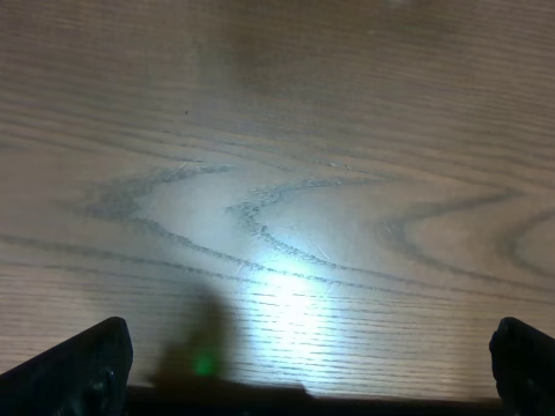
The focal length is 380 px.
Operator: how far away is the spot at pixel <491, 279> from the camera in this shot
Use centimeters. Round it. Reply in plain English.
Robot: The range from the camera to the spot at pixel <491, 279> is 29 cm.
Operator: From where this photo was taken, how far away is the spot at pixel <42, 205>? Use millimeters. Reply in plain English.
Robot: Measured from the camera, the spot at pixel <42, 205> is 268 mm away.
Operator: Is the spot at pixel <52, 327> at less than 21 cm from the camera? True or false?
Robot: False.
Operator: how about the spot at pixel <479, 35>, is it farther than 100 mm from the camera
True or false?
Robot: True.
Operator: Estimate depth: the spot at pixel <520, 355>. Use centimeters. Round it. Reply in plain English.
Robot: The estimated depth of the spot at pixel <520, 355> from the camera is 8 cm.
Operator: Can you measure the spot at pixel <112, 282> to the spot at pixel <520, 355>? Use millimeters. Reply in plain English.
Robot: As the crow flies, the spot at pixel <112, 282> to the spot at pixel <520, 355> is 273 mm.
